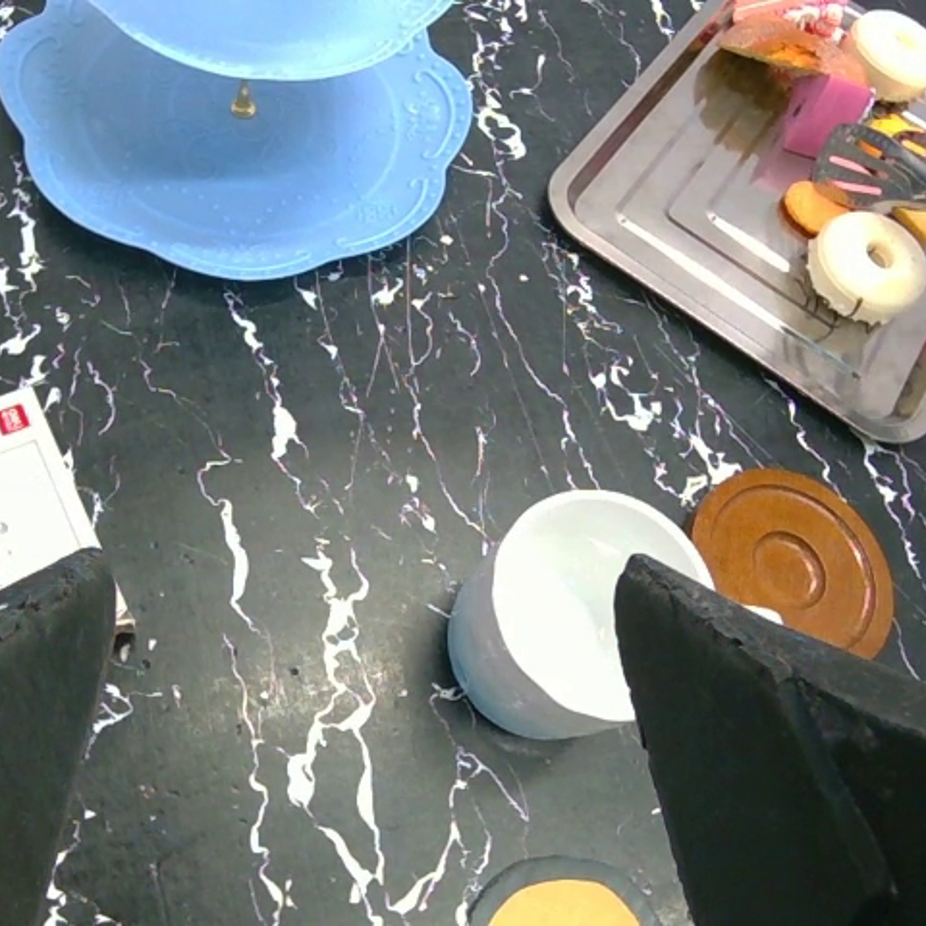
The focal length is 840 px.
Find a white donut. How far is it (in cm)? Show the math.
Location: (865, 259)
Edges: (824, 225), (907, 308)
Apparent span = sqrt((907 - 824)^2 + (308 - 225)^2) = 117 px
Physical span: about 6.7 cm
Distance from the camera = focal length * physical span / apparent span = 840 * 6.7 / 117 = 48.1 cm
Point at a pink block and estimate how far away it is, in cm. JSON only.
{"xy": [832, 105], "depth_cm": 52.4}
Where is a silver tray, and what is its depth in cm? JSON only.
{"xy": [672, 182], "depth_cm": 52.3}
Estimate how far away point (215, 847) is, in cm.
33.3
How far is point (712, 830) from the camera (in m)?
0.11
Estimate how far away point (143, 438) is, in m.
0.40
